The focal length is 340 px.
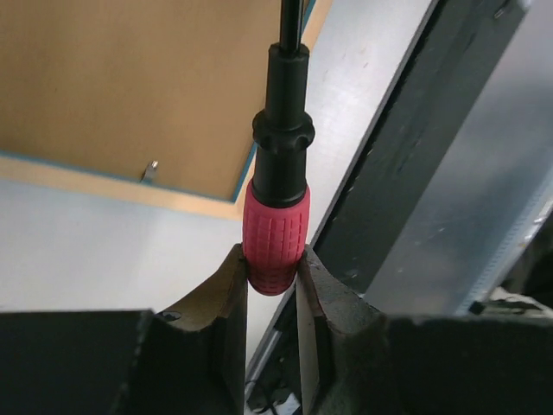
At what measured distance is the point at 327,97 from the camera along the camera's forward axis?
0.316 meters

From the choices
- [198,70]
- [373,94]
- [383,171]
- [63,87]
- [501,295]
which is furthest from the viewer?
[501,295]

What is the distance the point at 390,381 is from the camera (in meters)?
0.038

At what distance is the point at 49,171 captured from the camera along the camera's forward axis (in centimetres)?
22.2

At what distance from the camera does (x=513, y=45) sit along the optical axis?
41.2cm

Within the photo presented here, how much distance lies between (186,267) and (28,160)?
6.10 inches

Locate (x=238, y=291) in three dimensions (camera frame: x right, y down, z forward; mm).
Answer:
(-12, 23, 100)

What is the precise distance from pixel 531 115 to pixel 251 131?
1.547 feet

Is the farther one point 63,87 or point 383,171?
point 383,171

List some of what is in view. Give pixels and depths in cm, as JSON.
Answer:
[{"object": "red-handled screwdriver", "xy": [276, 220], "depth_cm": 10.3}]

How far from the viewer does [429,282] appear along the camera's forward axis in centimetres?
58.8

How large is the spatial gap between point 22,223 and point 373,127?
325 mm

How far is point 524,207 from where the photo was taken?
0.647 metres

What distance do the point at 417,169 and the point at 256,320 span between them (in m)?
0.275

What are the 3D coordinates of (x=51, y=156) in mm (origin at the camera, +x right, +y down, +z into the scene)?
(-152, -37, 223)

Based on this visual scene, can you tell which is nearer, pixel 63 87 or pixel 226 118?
pixel 63 87

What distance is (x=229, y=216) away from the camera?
30.5 cm

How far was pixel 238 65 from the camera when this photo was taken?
25.7 cm
